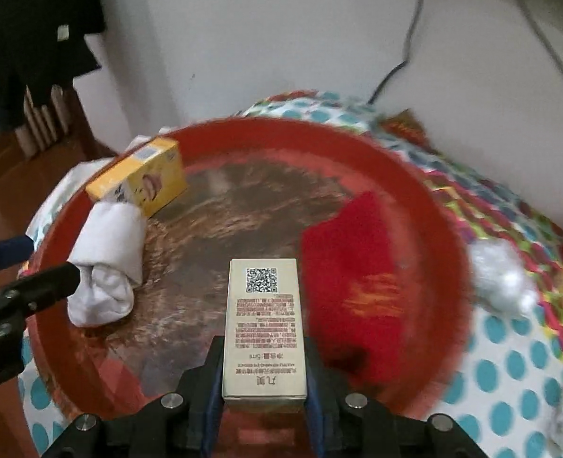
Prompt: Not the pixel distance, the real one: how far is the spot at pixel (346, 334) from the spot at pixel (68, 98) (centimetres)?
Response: approx. 107.6 centimetres

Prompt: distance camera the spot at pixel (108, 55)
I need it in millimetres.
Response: approx. 830 millimetres

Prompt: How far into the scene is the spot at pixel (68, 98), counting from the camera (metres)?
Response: approx. 0.720 metres

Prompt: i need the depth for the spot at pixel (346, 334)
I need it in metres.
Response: approx. 0.127 metres

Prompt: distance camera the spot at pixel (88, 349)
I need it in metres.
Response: approx. 0.154 metres

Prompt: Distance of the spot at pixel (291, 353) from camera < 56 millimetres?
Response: no

